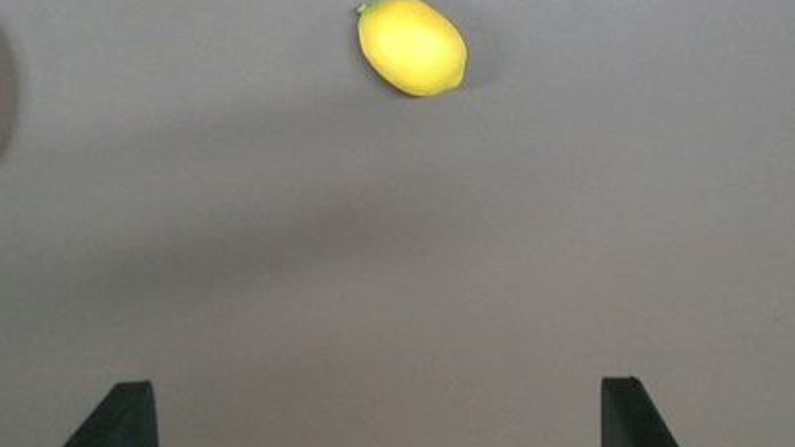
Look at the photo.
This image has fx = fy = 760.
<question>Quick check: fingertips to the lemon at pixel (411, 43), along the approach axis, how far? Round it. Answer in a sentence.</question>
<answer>The lemon at pixel (411, 43) lies ahead of the gripper tips, along the gripper axis, by 39 centimeters.</answer>
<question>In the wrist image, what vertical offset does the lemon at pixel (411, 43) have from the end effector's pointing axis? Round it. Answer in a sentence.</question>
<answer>The TCP, moving up or down in the tool frame to center on the lemon at pixel (411, 43), needs to go 7 centimeters up.</answer>
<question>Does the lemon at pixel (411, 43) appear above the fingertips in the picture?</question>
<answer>Yes.</answer>
